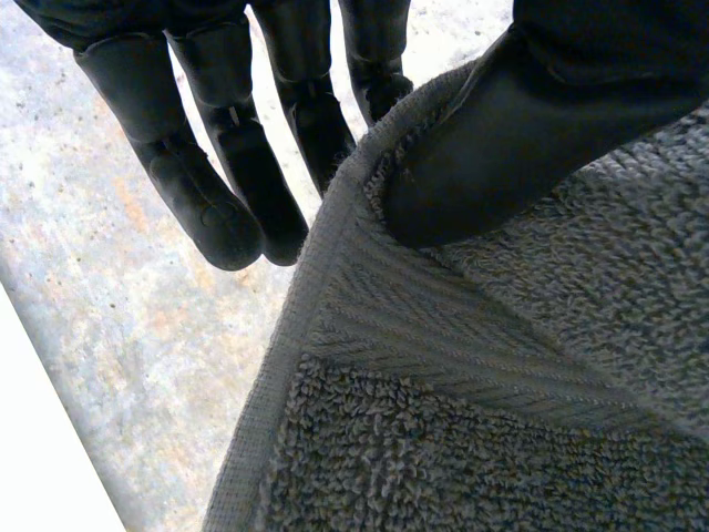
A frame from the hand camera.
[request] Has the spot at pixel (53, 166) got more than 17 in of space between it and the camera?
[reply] yep
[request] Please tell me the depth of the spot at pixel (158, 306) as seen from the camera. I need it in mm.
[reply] Maybe 678 mm.
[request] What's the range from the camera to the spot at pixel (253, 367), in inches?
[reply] I'd say 26.4 in.
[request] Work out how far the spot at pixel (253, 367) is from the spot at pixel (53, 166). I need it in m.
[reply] That's roughly 0.469 m.
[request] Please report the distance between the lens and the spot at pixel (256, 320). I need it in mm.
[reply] It's about 687 mm away.
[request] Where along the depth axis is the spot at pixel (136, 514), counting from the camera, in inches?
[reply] About 24.3 in from the camera.
